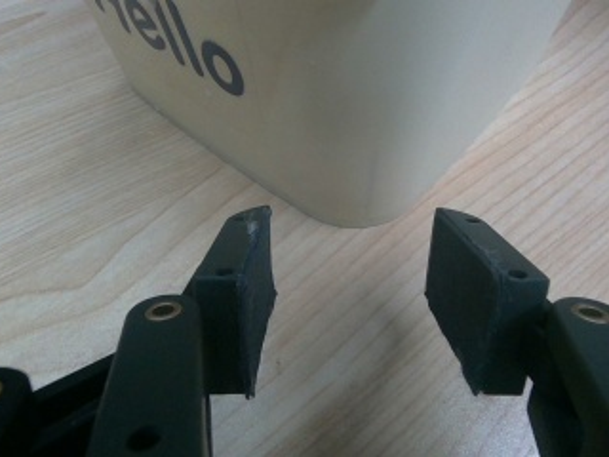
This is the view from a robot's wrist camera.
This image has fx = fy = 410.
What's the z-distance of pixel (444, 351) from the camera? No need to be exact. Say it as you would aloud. eleven centimetres
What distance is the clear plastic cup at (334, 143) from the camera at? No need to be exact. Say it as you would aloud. not in this picture
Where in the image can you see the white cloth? white cloth not visible
